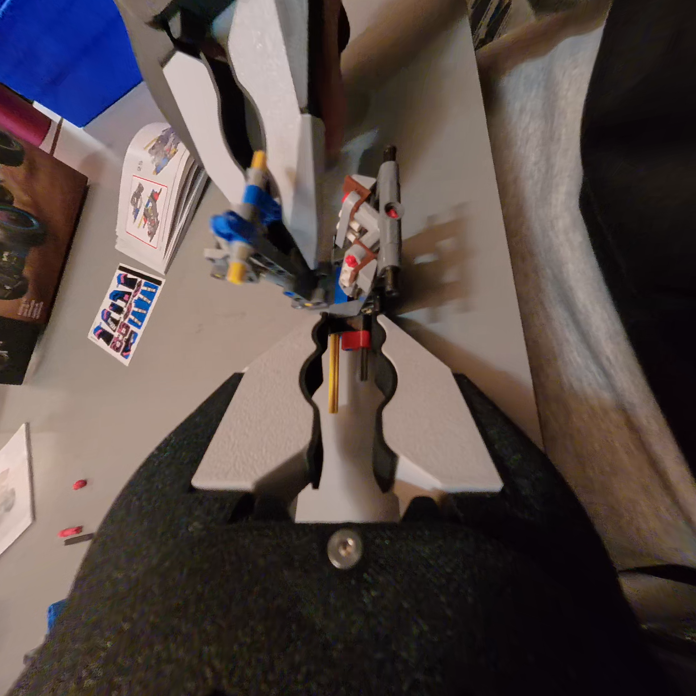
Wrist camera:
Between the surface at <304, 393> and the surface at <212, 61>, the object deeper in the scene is the surface at <212, 61>.
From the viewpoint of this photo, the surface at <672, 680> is 4 in away.
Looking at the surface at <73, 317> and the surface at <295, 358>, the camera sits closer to the surface at <295, 358>.
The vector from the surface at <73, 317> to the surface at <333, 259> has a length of 13 in.
